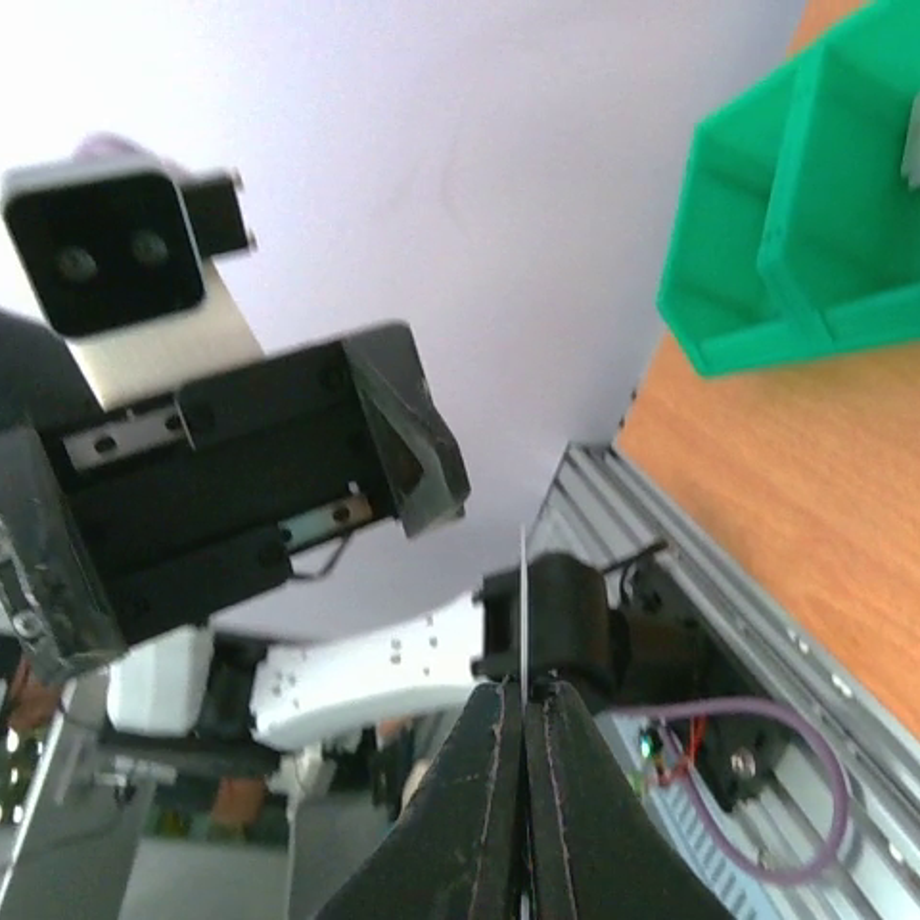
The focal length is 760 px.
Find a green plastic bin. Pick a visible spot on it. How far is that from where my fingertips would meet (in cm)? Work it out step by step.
Where the fingertips would meet: pixel (524, 721), depth ≈ 9.5 cm
Green plastic bin: pixel (807, 253), depth ≈ 41.3 cm
Ahead = object depth − fingertip depth = 41.3 − 9.5 = 31.8 cm
Right of the fingertips ≈ 15.8 cm
Down from the fingertips ≈ -14.4 cm
Straight-line distance = √(ahead² + right² + down²) = √(31.8² + 15.8² + (-14.4)²) = 38.3 cm
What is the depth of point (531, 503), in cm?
80.5
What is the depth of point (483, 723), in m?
0.079
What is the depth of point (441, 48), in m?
0.605
